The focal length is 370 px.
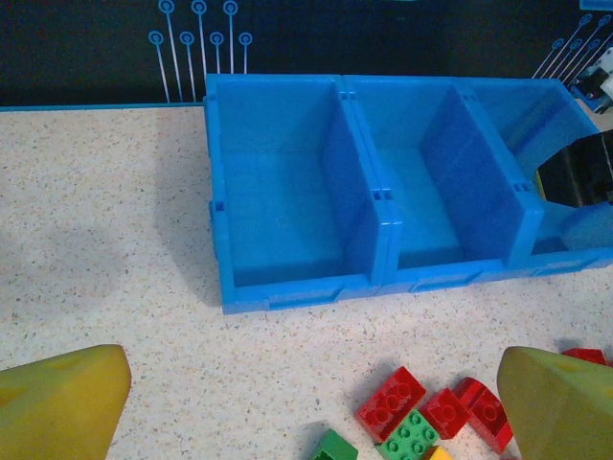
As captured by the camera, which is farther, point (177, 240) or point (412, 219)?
point (412, 219)

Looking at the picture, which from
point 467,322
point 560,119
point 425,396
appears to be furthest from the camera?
point 560,119

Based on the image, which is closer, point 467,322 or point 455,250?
point 467,322

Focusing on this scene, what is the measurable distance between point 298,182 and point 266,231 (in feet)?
0.28

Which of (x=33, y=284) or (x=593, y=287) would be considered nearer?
(x=33, y=284)

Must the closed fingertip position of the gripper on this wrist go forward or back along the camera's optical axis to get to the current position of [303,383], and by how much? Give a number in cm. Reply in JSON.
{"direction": "forward", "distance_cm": 26.2}

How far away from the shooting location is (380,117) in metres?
0.48

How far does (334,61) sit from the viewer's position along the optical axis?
1.770ft

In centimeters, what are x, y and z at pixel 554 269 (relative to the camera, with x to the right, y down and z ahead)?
(28.3, 4.6, 42.1)

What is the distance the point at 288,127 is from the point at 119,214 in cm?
22.3

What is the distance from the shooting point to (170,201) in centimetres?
43.8

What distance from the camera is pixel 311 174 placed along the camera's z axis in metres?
0.49

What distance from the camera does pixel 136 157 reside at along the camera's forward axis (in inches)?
18.26

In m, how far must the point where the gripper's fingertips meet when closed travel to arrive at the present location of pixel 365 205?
0.28

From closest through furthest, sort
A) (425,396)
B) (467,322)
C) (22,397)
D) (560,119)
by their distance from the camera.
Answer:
(22,397) < (425,396) < (467,322) < (560,119)

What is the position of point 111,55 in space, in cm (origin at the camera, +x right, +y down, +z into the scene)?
(-24.5, -21.9, 46.4)

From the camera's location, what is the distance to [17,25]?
41.8 centimetres

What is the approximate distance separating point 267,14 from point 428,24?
0.23m

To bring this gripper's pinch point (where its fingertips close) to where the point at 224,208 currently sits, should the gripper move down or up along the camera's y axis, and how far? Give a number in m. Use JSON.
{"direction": "up", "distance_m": 0.052}

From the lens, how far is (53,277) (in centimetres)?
37.2

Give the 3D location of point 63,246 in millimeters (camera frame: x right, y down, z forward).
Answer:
(-257, 18, 390)

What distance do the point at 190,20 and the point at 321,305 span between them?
0.37 m

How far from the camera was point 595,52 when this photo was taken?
2.065 ft

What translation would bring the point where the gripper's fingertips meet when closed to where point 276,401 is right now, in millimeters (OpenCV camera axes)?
(-29, 125, 251)

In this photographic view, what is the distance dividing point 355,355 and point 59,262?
319mm

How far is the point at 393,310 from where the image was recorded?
0.41 m
